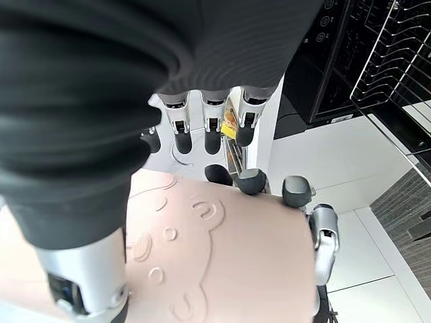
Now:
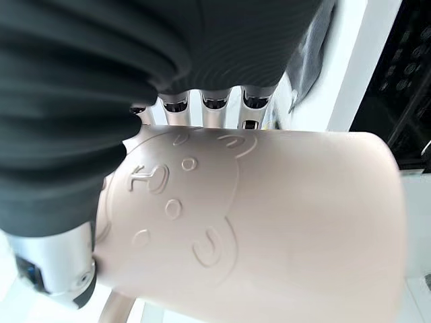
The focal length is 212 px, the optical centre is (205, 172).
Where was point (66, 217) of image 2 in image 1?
on the gripper
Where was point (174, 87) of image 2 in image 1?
on the gripper
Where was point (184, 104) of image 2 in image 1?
on the gripper
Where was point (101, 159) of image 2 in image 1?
on the gripper
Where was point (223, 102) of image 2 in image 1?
on the gripper
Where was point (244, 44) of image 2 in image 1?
on the gripper
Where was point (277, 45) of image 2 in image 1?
on the gripper
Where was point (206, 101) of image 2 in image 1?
on the gripper
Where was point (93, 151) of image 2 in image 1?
on the gripper
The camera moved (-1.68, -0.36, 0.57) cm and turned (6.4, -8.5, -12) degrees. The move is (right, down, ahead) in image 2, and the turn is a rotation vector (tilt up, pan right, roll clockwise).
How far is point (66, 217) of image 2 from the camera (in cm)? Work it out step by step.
Same point in image 1: it moves with the camera, so can't triangulate
Estimated depth ≈ 6.1 cm
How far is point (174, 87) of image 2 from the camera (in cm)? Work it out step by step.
Same point in image 1: it moves with the camera, so can't triangulate
Estimated depth ≈ 8.6 cm
